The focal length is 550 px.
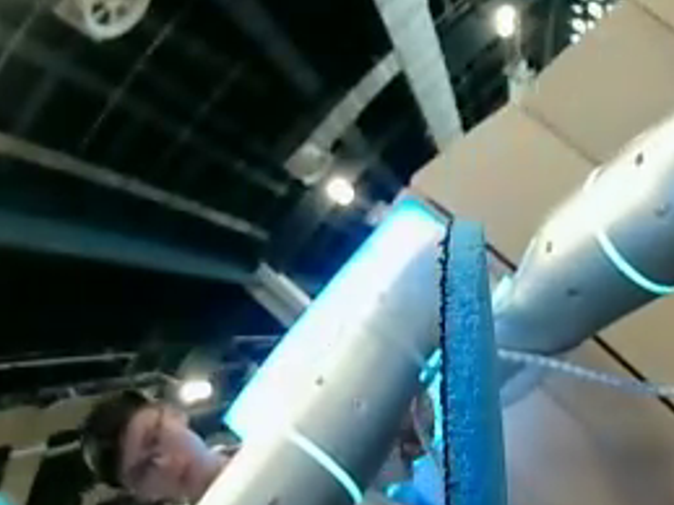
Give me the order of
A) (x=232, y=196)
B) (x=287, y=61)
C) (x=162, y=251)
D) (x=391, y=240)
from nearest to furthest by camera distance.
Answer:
(x=391, y=240)
(x=287, y=61)
(x=162, y=251)
(x=232, y=196)

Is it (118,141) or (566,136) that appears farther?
(118,141)

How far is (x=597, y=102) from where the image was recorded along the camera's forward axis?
2118 mm

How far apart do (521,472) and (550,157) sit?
127.2 cm

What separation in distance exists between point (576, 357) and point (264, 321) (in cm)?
611.7

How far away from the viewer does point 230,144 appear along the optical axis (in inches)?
235.76

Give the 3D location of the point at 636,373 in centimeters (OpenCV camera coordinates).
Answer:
(105.7, 40.3, 170.5)

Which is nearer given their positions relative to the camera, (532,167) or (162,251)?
(532,167)

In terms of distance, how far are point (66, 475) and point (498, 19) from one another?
7.82 metres

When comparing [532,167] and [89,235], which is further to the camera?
[89,235]

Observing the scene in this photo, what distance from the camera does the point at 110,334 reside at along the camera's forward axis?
6381mm

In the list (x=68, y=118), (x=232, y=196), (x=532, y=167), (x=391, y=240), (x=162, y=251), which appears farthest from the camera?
(x=232, y=196)

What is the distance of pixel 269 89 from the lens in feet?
18.85

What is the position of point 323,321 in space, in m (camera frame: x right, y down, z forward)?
(-0.045, 0.236, 1.906)

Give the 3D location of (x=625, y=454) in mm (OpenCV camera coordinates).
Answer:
(1033, 706, 1675)

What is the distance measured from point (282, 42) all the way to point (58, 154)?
2336mm

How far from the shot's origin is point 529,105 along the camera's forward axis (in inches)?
86.49

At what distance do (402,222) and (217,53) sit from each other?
390.8cm

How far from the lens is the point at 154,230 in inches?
235.00

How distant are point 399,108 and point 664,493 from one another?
595.3 cm

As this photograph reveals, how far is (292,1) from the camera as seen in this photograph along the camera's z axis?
497.1cm

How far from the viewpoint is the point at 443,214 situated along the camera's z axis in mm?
1996

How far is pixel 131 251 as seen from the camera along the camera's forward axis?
5.57 metres
